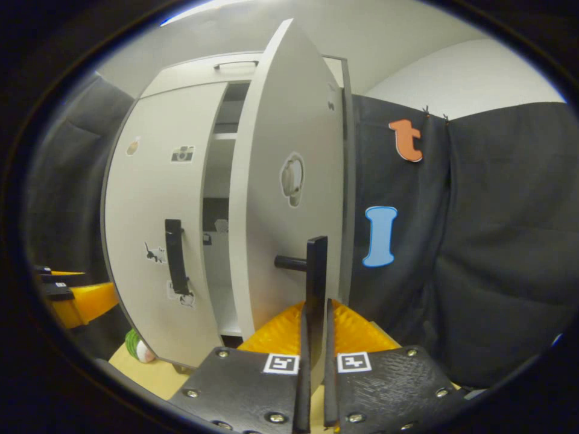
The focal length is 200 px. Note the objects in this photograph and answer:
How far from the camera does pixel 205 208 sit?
30.7cm

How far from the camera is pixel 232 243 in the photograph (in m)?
0.110

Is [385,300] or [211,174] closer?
[211,174]

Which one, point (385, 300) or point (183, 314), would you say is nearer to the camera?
point (183, 314)

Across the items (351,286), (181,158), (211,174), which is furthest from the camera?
(351,286)

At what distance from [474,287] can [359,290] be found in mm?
322

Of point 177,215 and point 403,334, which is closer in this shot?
point 177,215

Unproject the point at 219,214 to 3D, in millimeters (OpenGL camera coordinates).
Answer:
(-119, 6, -312)

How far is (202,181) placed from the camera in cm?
16.4

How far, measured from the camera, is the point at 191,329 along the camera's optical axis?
16.4 cm

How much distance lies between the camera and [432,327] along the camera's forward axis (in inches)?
15.36

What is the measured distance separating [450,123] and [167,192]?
796mm

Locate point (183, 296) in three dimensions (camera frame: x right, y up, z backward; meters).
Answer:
(-0.112, -0.089, -0.161)

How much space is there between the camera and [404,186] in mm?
436

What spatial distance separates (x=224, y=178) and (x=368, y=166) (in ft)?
1.108

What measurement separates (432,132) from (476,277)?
1.693 feet

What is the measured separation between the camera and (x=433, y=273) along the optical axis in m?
0.434

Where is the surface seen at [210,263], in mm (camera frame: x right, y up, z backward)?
(-143, -91, -317)

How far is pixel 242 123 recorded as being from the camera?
0.349 feet

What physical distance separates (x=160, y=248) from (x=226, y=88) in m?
0.201

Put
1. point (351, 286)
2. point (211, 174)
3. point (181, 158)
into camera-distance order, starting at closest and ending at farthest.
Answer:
point (181, 158), point (211, 174), point (351, 286)

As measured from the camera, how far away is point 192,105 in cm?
15.6

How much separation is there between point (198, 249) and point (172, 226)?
0.035 metres
